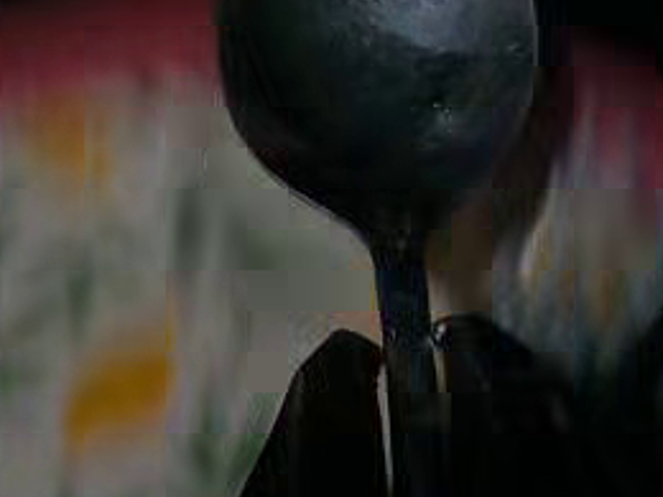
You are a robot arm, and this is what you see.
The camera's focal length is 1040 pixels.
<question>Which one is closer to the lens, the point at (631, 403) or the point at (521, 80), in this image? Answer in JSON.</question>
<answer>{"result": "point at (521, 80)"}</answer>
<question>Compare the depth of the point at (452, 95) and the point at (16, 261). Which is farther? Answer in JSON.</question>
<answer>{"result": "point at (16, 261)"}</answer>
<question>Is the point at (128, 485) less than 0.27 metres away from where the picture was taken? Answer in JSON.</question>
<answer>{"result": true}</answer>
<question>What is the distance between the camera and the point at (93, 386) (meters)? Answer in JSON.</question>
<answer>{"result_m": 0.151}</answer>
